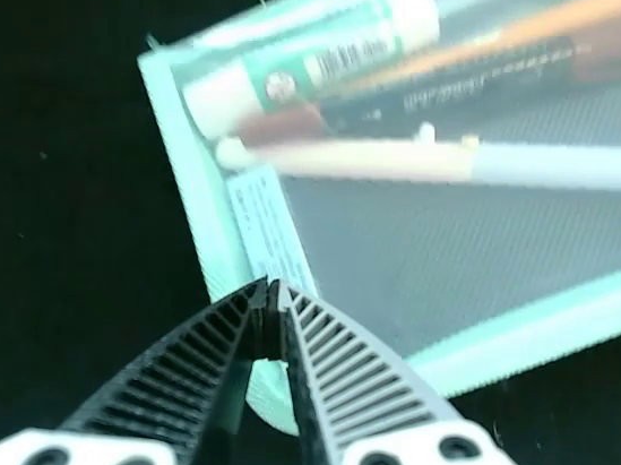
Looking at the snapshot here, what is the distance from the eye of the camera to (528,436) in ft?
0.47

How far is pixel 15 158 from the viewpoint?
0.20 m

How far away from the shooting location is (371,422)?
0.09 metres

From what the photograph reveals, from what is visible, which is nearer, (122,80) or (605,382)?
(605,382)

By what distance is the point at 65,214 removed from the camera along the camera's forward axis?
18.9cm

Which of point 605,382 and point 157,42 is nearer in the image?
point 605,382

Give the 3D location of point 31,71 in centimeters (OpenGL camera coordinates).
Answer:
(-11.2, 6.4, -20.5)

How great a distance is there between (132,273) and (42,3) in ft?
0.41

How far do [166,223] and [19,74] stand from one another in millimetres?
94

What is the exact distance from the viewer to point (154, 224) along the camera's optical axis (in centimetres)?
18.0

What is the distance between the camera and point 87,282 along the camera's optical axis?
181 millimetres

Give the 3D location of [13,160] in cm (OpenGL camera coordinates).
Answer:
(-11.4, 2.8, -19.9)

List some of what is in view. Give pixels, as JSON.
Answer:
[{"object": "glue stick", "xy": [320, 59]}, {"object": "dark pen", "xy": [466, 88]}]

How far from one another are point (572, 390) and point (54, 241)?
0.18 m

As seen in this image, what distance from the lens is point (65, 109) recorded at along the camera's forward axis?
0.650 feet

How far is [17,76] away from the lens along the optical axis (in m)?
0.21
